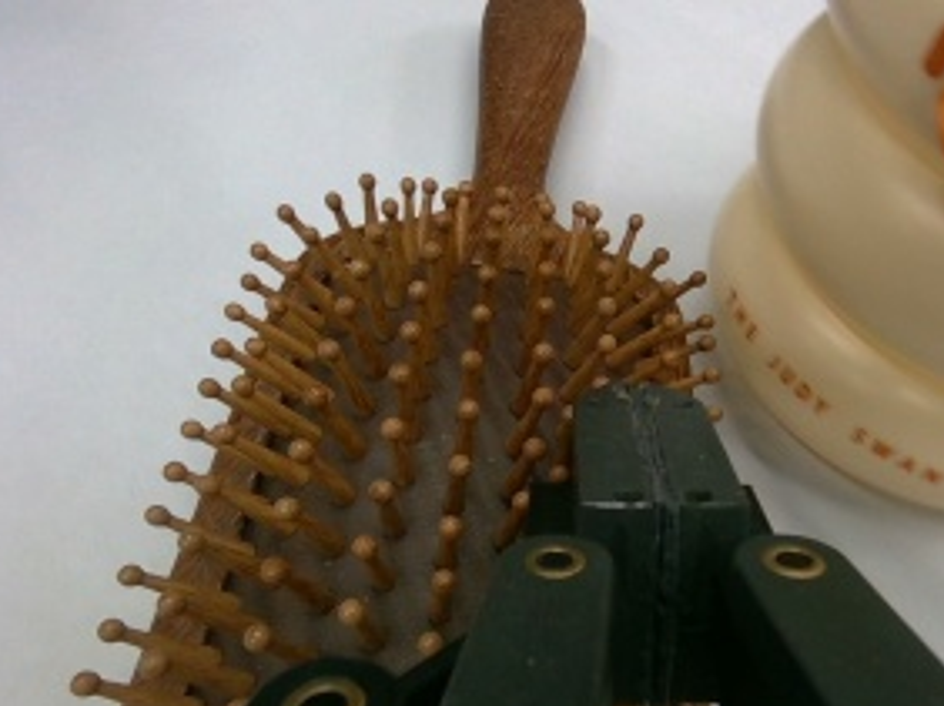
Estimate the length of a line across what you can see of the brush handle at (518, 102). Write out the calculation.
Physical span ≈ 2.2 cm
Opposite edges: (479, 101), (562, 105)
Span in pixels = √((562 − 479)² + (105 − 101)²) = 83 px
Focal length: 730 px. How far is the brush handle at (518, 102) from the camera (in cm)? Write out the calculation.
Depth = focal length × physical span ÷ span in pixels = 730 × 2.2 ÷ 83 = 19.3 cm
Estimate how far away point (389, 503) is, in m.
0.098
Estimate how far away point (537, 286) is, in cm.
12.8
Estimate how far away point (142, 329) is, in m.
0.150
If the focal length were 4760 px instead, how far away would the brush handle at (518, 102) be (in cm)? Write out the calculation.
Depth = focal length × physical span ÷ span in pixels = 4760 × 2.2 ÷ 83 = 126.2 cm
